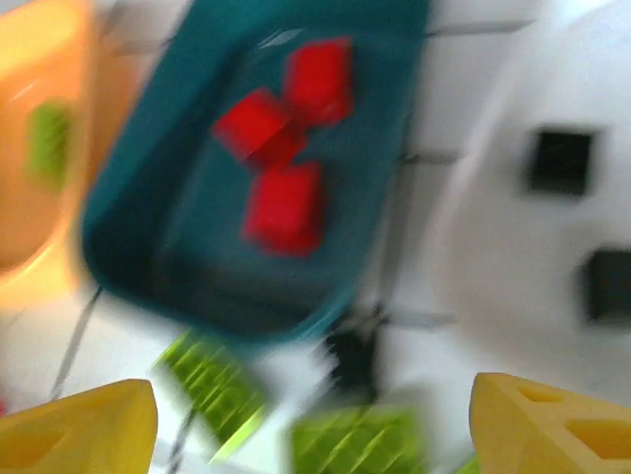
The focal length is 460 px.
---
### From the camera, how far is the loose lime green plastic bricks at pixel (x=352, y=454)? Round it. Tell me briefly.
8 inches from the camera.

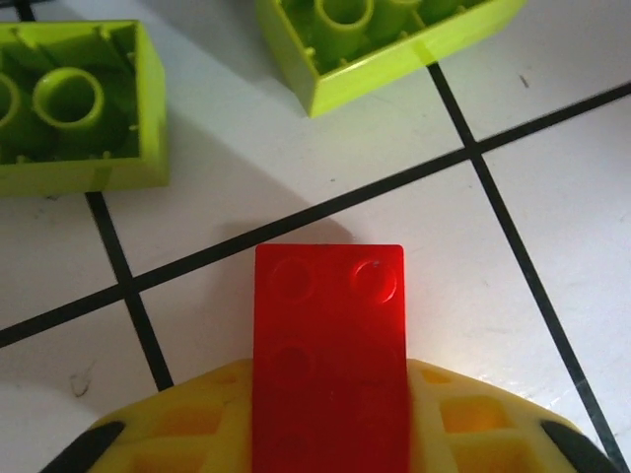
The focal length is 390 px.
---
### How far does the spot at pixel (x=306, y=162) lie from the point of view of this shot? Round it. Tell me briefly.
Roughly 4 inches from the viewpoint.

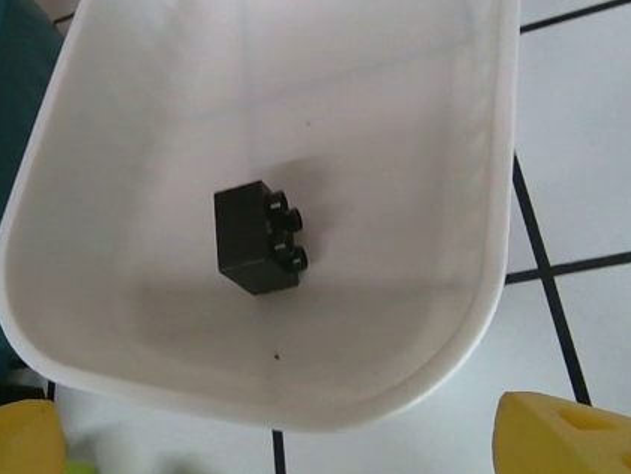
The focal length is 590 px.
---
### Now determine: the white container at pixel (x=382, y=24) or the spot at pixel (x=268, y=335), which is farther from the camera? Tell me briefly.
The white container at pixel (x=382, y=24) is more distant.

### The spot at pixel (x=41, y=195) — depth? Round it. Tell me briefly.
Close to 8 inches.

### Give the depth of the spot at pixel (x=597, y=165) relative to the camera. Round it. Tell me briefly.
Roughly 8 inches from the viewpoint.

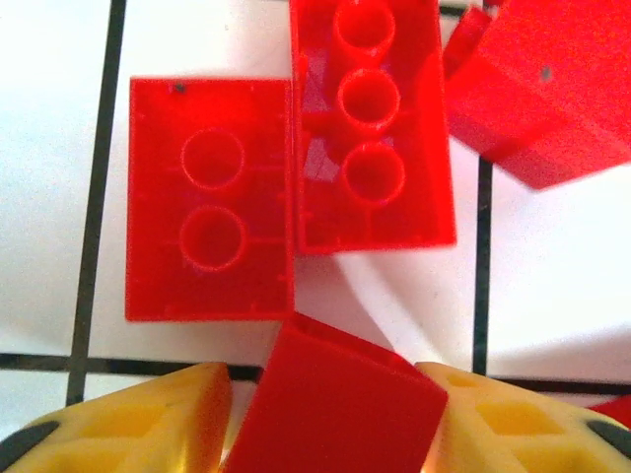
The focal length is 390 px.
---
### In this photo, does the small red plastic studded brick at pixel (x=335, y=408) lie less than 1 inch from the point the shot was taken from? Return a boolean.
False

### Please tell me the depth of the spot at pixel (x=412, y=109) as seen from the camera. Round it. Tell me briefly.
3 inches or so.

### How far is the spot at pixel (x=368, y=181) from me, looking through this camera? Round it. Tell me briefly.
I'd estimate 3 inches.

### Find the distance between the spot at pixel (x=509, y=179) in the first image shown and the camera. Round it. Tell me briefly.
It's roughly 10 inches from the lens.

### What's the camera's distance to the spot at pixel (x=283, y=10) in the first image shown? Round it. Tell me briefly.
It's 13 inches away.

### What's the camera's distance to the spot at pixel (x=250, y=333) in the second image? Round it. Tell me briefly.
About 4 inches.

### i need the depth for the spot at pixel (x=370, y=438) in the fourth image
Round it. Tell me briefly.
Looks like 3 inches.

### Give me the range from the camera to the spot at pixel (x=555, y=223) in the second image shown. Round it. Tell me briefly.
4 inches from the camera.

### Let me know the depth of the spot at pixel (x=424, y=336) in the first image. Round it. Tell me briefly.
It's about 9 inches away.

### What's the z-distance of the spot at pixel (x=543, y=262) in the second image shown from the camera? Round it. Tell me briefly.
The depth is 4 inches.

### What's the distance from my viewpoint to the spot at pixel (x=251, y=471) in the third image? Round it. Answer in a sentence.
The camera is 8 inches from the spot at pixel (x=251, y=471) in the third image.

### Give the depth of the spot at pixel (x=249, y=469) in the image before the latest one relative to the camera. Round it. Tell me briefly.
Somewhere near 8 inches.

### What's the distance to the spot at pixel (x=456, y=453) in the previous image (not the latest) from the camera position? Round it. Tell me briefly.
Roughly 8 inches from the viewpoint.

